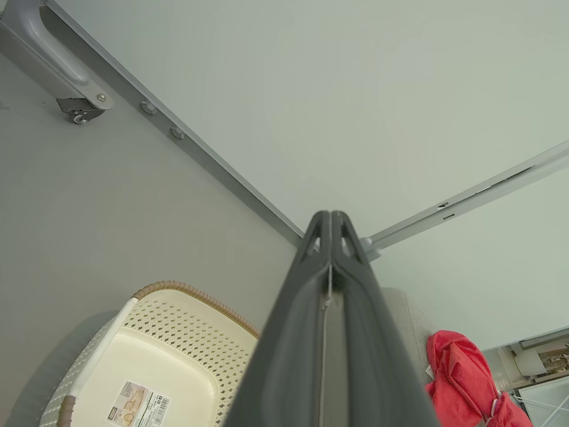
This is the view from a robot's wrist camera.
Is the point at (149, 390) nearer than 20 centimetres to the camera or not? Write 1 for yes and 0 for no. 0
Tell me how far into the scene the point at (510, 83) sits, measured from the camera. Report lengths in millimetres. 559
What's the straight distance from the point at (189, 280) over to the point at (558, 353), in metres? 5.200
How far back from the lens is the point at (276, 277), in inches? 33.5
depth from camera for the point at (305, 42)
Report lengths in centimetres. 57.4
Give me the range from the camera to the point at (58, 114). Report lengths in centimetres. 58.9
